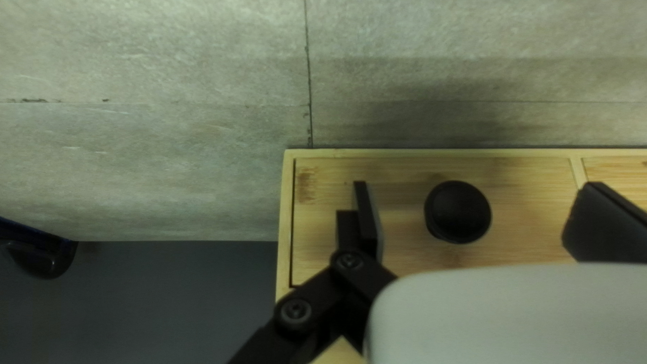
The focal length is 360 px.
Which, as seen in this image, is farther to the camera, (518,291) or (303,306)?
(303,306)

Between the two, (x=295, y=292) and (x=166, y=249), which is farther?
(x=166, y=249)

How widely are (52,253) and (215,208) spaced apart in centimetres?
24.0

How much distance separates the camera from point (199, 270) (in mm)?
460

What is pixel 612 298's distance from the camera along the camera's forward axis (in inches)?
2.86

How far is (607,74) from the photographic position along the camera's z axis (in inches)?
5.90

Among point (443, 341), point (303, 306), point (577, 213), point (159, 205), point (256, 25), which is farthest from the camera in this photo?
point (159, 205)

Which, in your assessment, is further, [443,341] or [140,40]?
[140,40]

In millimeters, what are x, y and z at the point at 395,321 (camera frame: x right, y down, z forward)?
(14, 28, 71)

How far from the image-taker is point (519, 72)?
0.148m

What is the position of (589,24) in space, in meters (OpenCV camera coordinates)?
(0.092, -0.055, 0.124)

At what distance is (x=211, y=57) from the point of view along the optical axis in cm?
13.9

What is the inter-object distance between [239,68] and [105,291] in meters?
0.436

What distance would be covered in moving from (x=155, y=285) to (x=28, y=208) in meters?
0.181

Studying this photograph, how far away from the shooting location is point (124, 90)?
0.519 ft

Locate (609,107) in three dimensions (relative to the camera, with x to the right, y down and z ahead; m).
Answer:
(0.137, -0.036, 0.172)

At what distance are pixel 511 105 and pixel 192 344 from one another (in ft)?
1.425

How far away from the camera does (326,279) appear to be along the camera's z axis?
106 millimetres

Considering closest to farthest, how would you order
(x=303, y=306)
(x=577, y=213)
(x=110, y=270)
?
(x=303, y=306) → (x=577, y=213) → (x=110, y=270)

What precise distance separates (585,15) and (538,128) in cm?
8.0

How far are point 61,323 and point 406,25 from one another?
530 mm

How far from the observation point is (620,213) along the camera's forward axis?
0.124m

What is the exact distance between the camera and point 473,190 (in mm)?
168
